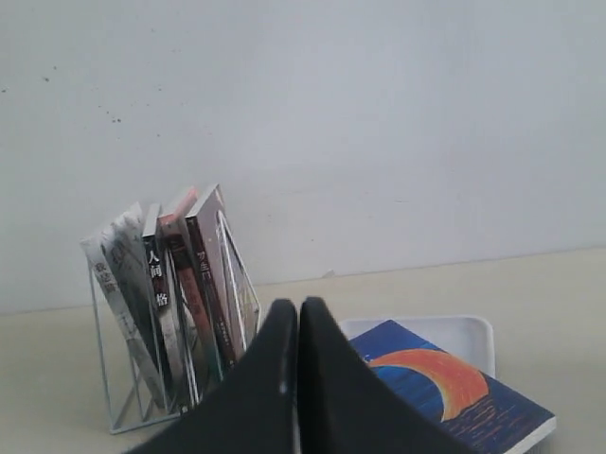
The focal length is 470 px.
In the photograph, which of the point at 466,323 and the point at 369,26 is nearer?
the point at 466,323

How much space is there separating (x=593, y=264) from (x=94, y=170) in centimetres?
74.7

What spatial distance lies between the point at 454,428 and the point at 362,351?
5.62 inches

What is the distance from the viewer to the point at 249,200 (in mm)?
729

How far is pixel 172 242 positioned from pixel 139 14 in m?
0.387

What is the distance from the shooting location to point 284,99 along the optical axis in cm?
66.1

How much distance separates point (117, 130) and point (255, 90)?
24.6 centimetres

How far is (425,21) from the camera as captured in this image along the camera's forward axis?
22.77 inches

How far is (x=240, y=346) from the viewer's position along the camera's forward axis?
51.2 centimetres

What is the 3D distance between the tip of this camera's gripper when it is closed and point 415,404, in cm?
32.4

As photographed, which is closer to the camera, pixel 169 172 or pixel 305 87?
pixel 305 87

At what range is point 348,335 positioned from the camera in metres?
0.556

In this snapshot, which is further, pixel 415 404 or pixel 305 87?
pixel 305 87

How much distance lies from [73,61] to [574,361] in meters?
0.770

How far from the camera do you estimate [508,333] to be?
49.2 cm

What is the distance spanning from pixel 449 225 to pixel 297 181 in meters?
0.226

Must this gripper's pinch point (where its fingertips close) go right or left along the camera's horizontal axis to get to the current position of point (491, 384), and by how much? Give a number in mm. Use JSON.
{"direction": "right", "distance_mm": 160}

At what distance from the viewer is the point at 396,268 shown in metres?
0.700

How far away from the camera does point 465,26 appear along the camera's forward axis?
1.862ft

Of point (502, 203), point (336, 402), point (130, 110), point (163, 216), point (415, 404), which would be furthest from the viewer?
point (130, 110)

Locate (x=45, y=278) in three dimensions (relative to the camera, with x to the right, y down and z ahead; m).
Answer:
(-0.489, 0.137, 0.901)

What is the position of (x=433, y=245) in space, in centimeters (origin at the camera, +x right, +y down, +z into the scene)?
(19.0, 5.5, 67.4)

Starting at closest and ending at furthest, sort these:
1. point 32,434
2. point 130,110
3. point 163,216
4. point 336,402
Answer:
point 336,402, point 163,216, point 32,434, point 130,110

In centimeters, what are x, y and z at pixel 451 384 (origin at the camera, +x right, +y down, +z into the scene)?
(13.0, 15.4, 40.9)

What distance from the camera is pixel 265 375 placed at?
0.081 m

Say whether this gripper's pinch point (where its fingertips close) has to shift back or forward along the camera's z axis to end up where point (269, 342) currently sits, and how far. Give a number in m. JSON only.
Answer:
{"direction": "back", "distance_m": 0.028}

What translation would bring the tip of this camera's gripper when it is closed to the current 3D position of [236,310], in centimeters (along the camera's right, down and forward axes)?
(-7.3, 8.5, 40.8)
